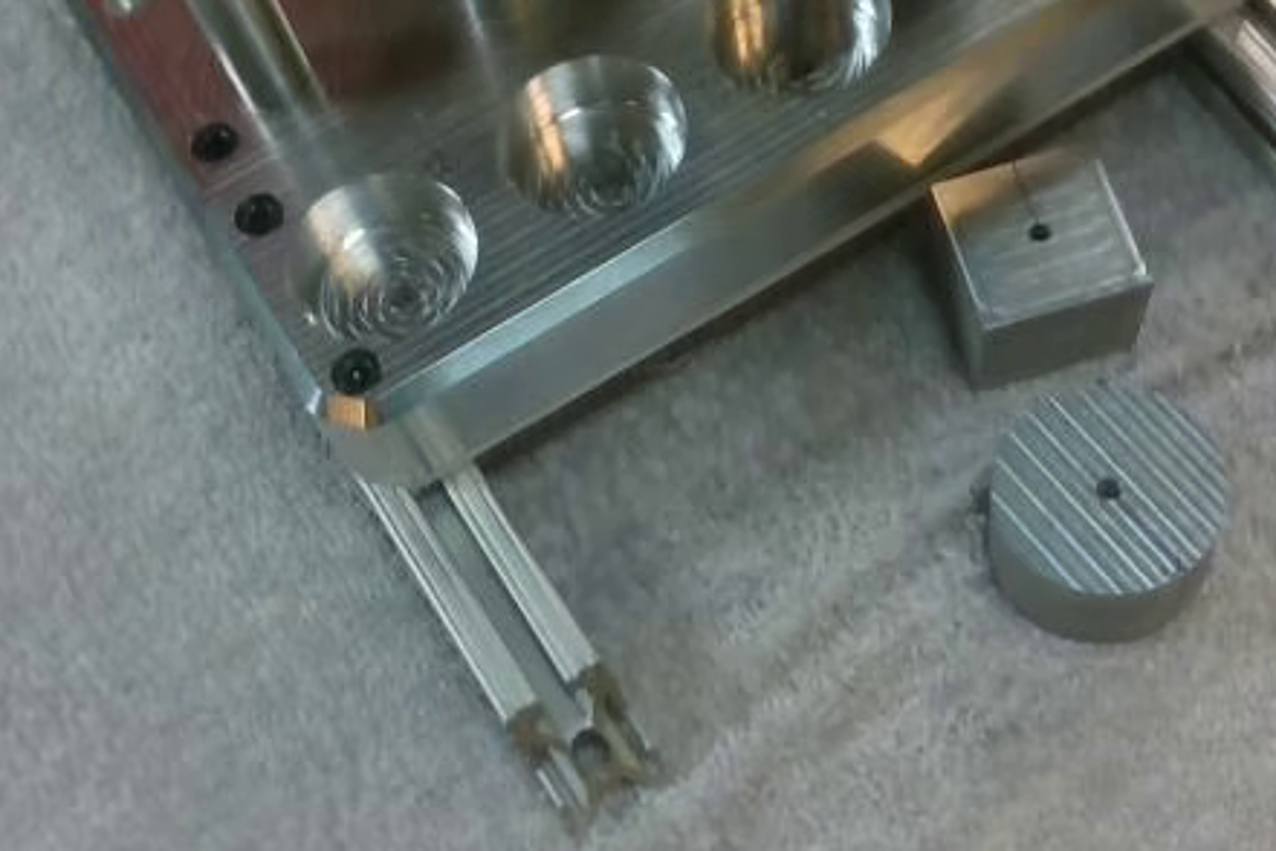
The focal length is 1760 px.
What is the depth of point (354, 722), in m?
0.397
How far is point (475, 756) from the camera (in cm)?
39.1
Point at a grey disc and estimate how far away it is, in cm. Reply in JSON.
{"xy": [1109, 487], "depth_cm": 37.2}
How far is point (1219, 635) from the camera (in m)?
0.387
